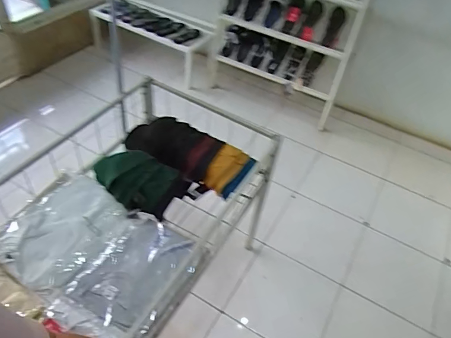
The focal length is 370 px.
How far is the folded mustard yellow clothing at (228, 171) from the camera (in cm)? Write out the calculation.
Edges: (238, 148), (208, 188)
Actual span ≈ 17.7 cm
Span in the image = √((238 - 208)² + (188 - 148)²) = 50 px
Depth = focal length × actual span / span in the image = 370 × 17.7 / 50 = 131.0 cm
